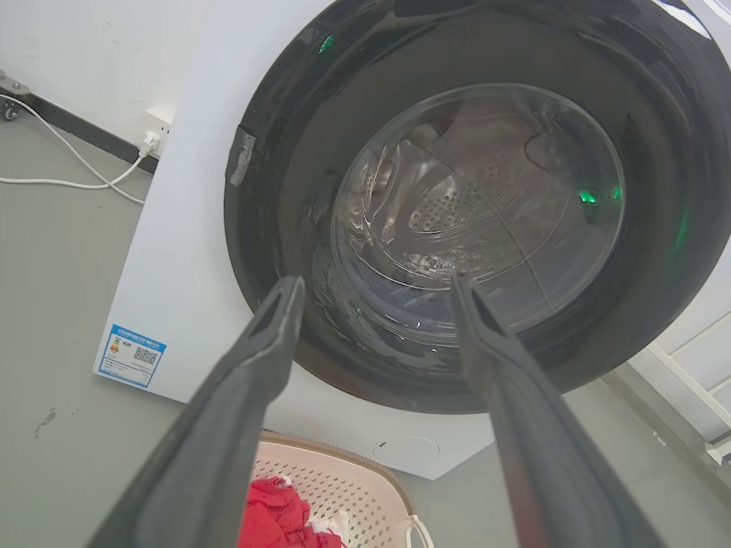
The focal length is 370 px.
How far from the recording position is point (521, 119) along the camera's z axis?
33.8cm

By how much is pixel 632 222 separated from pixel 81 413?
744 millimetres

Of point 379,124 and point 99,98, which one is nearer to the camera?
point 379,124

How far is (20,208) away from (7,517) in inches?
22.87

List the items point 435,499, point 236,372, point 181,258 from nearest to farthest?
point 236,372, point 181,258, point 435,499

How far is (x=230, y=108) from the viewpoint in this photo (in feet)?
1.071

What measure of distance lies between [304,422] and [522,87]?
1.828 ft

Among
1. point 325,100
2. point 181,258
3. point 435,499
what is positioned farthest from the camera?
point 435,499

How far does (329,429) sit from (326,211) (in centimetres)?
40.5

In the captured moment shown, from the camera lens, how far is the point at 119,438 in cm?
54.3

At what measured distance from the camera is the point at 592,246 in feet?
1.330

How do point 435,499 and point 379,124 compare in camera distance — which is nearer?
point 379,124

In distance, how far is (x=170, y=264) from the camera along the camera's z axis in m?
0.433

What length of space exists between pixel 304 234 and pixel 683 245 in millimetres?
386

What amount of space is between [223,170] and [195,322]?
0.219 m

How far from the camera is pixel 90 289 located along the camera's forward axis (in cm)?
69.1

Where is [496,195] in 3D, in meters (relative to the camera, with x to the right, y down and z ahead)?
(0.149, -0.090, 0.416)

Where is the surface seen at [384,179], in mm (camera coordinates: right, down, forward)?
(20, -102, 396)

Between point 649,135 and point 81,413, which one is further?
point 81,413

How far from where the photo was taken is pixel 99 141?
0.989 metres

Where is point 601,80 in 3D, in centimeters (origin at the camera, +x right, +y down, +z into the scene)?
(19.4, -15.9, 28.6)

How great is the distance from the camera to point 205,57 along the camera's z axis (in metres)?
0.303

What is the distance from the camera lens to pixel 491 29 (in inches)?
10.68
